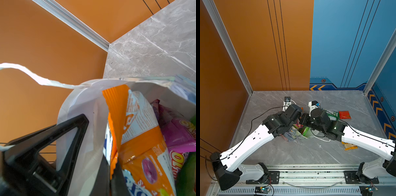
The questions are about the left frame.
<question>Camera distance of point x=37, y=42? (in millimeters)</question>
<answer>Roughly 557mm from the viewpoint.</answer>
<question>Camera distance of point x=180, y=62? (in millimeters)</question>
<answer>Roughly 318mm from the viewpoint.</answer>
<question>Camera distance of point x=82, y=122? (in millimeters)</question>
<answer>Roughly 149mm from the viewpoint.</answer>
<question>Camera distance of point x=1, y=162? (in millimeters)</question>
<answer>Roughly 88mm from the viewpoint.</answer>
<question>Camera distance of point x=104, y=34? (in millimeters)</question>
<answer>Roughly 691mm from the viewpoint.</answer>
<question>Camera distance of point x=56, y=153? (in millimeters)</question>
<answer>Roughly 128mm from the viewpoint.</answer>
